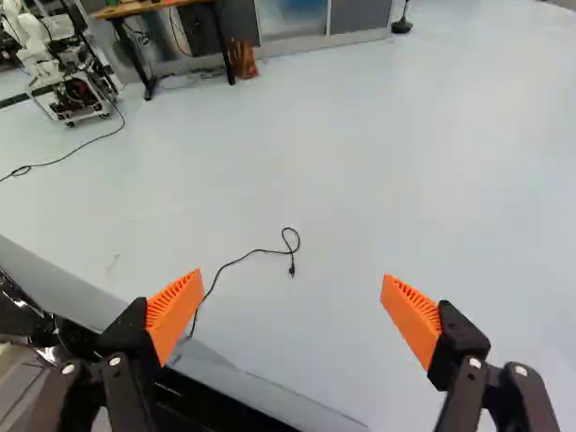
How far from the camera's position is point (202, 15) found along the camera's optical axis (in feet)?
8.173

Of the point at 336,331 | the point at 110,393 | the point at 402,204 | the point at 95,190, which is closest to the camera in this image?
the point at 110,393

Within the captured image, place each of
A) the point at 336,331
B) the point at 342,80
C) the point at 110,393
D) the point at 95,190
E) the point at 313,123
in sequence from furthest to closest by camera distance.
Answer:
the point at 342,80
the point at 313,123
the point at 95,190
the point at 336,331
the point at 110,393

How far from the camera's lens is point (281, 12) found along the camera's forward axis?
2.709 metres

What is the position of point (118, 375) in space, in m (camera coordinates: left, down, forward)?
(0.074, 0.069, 0.095)

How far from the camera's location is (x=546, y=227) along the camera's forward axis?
1.168 m

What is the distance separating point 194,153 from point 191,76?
63.40 inches

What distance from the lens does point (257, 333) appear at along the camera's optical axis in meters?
0.939

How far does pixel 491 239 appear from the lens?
3.760ft

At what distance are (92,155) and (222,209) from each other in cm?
135.7

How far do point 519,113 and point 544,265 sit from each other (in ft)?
5.130

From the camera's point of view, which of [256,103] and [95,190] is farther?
[256,103]

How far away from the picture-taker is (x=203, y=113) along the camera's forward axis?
87.04 inches

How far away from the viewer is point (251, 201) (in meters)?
1.430

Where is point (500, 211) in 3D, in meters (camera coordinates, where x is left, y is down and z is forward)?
(-1.218, -0.026, 1.257)

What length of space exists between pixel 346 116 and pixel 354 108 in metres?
0.151

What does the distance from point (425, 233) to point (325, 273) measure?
0.600 meters

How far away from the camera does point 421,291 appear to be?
1004 mm

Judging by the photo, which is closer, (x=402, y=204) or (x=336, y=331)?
(x=336, y=331)

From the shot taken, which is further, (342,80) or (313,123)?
(342,80)

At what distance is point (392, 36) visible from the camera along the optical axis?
10.889 feet

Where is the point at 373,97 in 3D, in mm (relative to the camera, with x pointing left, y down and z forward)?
(-809, -1126, 2187)

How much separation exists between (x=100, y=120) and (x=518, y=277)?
339.8 cm
